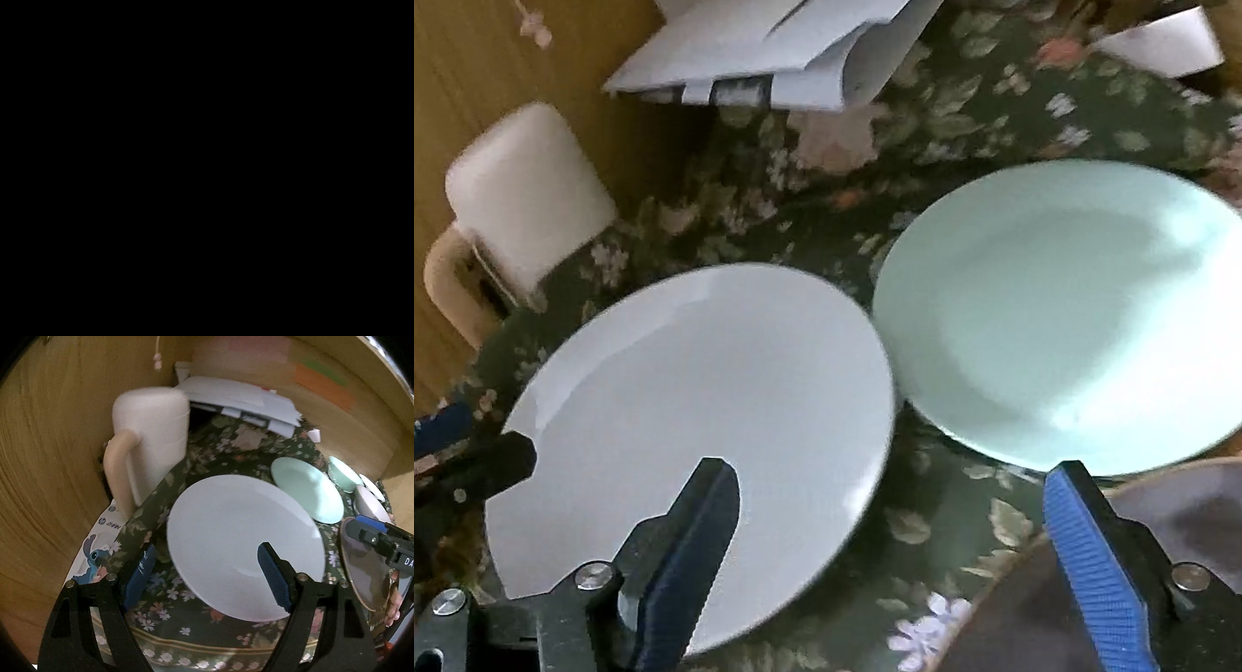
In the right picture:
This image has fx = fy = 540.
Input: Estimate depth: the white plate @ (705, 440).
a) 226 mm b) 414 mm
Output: a
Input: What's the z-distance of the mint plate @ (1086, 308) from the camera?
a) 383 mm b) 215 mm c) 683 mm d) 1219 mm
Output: b
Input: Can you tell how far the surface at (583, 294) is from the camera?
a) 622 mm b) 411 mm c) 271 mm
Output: c
